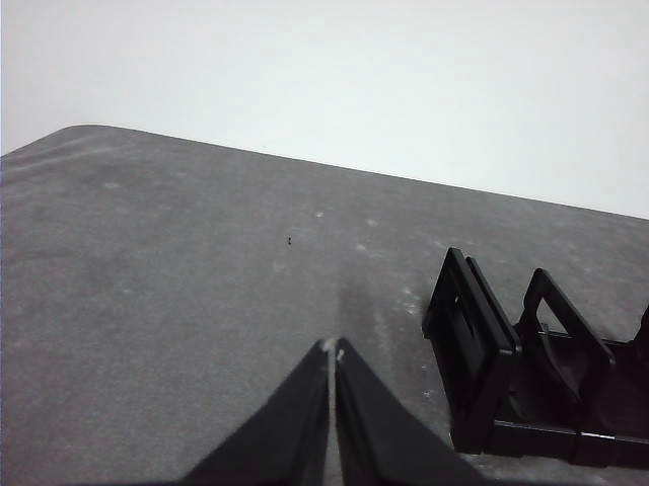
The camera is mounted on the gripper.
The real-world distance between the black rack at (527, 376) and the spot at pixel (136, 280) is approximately 30.9 cm.
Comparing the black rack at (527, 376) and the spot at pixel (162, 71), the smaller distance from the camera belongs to the black rack at (527, 376).
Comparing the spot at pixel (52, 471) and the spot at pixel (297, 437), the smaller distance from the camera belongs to the spot at pixel (297, 437).
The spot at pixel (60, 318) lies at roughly 31.6 cm from the camera.
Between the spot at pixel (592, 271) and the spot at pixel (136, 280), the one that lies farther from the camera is the spot at pixel (592, 271).
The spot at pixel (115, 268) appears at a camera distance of 37.8 cm.
